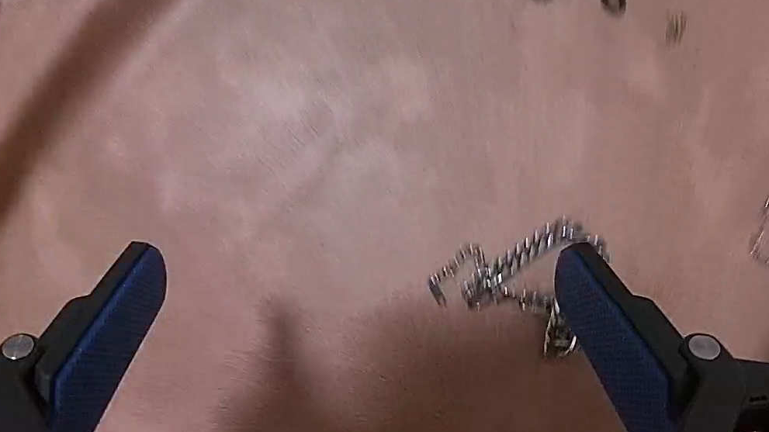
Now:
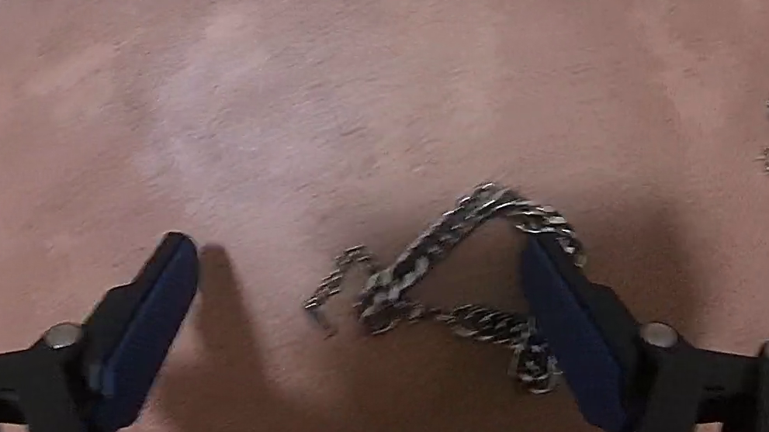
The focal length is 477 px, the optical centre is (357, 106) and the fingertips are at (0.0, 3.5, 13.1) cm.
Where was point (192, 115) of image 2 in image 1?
[363, 132]
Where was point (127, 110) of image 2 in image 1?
[305, 118]
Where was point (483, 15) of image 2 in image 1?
[582, 104]
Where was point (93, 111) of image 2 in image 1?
[273, 112]
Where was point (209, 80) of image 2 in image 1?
[379, 110]
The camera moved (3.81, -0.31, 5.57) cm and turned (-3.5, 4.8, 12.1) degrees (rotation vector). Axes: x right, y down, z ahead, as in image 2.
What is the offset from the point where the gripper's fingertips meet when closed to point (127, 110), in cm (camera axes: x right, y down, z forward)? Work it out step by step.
Same point in image 1: (305, 118)
Lens distortion: too large to triangulate
Depth ≈ 13.8 cm
Right of the camera ≈ -7.3 cm
Down from the camera ≈ 0.1 cm
Offset = (right, down, depth) - fingertips = (-7.3, 0.1, 13.8) - (0.0, 3.5, 13.1) = (-7.3, -3.4, 0.7) cm
Would closing now pinch that exact spot? no
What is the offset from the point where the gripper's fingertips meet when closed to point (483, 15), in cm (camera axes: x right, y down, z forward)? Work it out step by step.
Same point in image 1: (582, 104)
Lens distortion: too large to triangulate
Depth ≈ 13.6 cm
Right of the camera ≈ 3.7 cm
Down from the camera ≈ -2.7 cm
Offset = (right, down, depth) - fingertips = (3.7, -2.7, 13.6) - (0.0, 3.5, 13.1) = (3.7, -6.2, 0.5) cm
Would closing now pinch that exact spot? no
